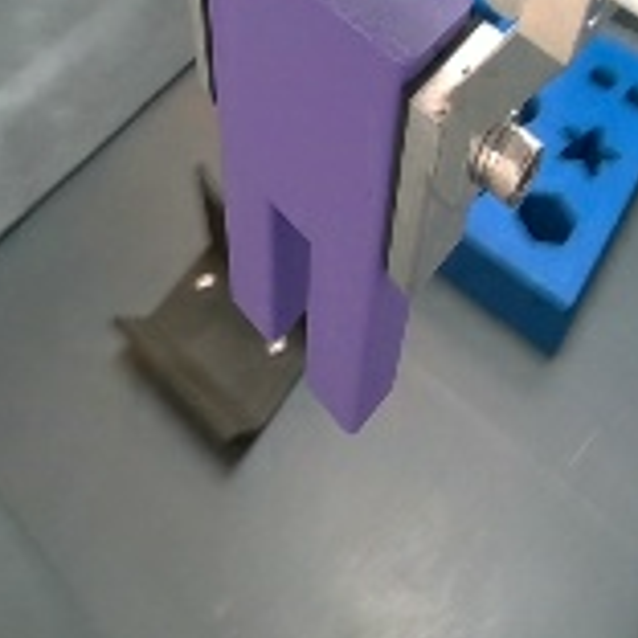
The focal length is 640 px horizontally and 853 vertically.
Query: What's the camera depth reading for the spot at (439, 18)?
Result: 10.7 cm.
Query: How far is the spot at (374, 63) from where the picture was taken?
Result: 10.6 cm.
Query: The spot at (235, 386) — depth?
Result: 46.9 cm.
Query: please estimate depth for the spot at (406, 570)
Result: 41.5 cm.
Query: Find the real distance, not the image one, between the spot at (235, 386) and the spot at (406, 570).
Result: 15.4 cm.
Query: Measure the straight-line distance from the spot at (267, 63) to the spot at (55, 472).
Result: 38.7 cm.
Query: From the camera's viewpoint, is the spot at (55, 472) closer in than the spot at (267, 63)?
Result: Nope.
